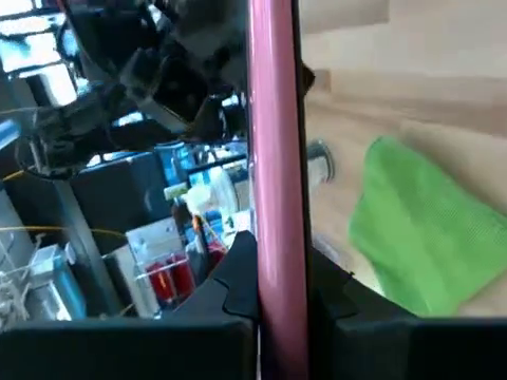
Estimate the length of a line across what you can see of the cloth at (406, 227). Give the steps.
Real span ≈ 15.8 cm
Edges: (361, 196), (486, 284)
Span in pixels = √((486 − 361)² + (284 − 196)²) = 153 px
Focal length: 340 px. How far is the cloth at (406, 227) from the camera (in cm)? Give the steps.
Depth = focal length × real span ÷ span in pixels = 340 × 15.8 ÷ 153 = 35.1 cm
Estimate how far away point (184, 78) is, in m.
0.28
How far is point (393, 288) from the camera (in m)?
0.41
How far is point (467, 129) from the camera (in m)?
0.28
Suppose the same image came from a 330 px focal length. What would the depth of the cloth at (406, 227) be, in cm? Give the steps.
Depth = focal length × real span ÷ span in pixels = 330 × 15.8 ÷ 153 = 34.1 cm
